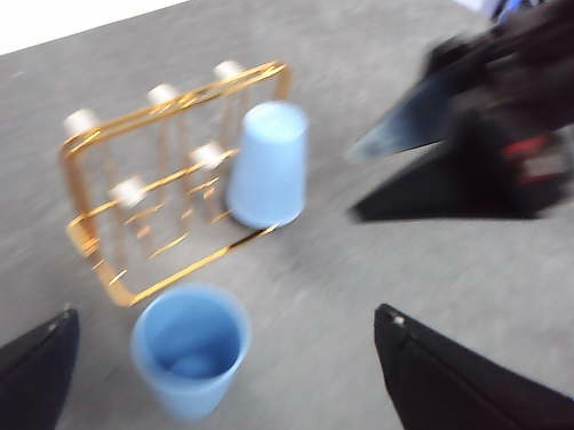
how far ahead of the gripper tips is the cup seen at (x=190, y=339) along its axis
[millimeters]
About 271 millimeters
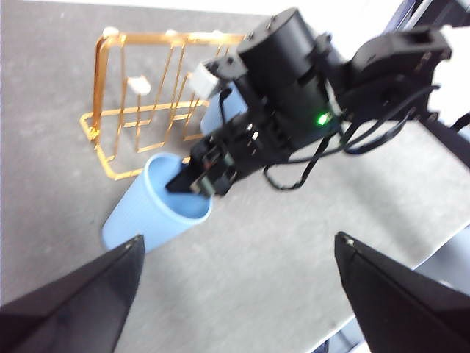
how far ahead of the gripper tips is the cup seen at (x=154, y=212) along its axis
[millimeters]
About 168 millimeters
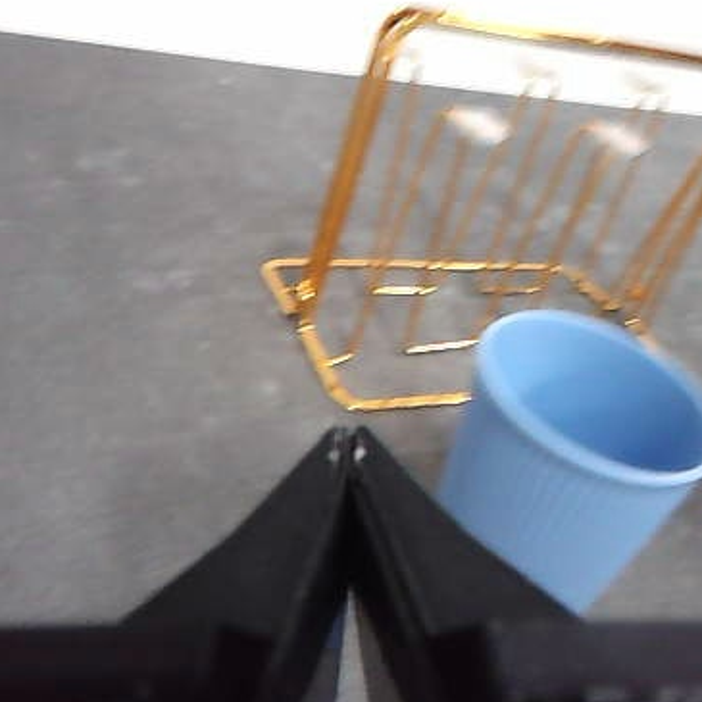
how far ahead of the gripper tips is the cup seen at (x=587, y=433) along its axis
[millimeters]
About 176 millimeters
